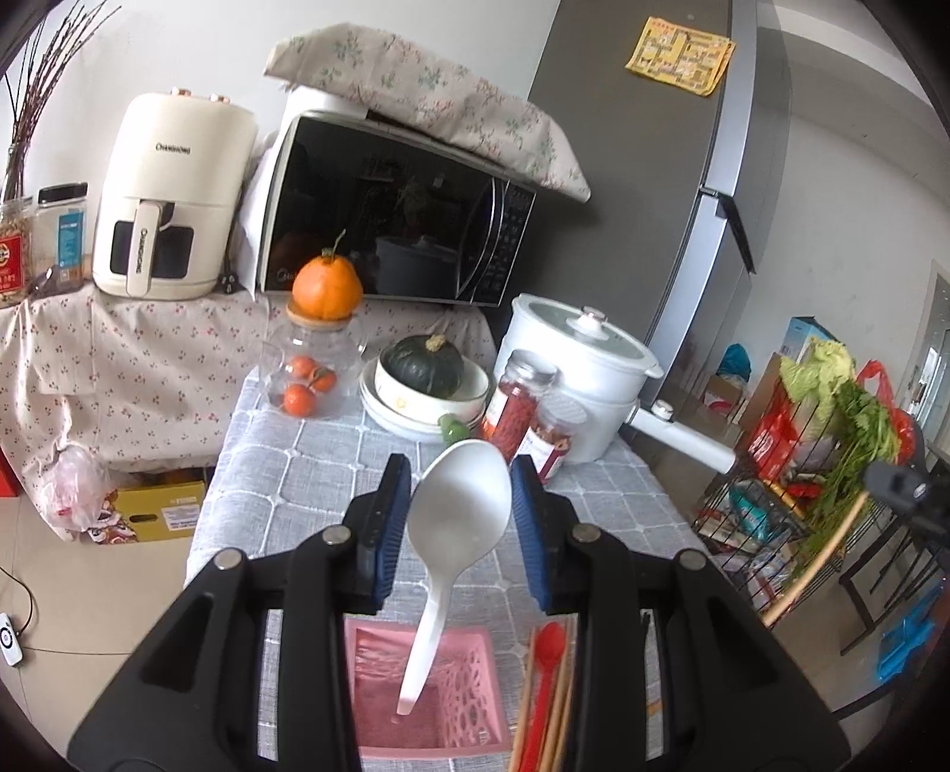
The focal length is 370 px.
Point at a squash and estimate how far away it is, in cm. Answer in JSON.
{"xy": [423, 363], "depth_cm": 44.2}
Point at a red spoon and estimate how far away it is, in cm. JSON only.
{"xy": [552, 639], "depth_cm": 24.3}
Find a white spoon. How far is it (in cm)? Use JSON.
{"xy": [460, 510], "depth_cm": 11.7}
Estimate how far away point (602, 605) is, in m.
0.050
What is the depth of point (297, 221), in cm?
40.8
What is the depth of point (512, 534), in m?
0.360
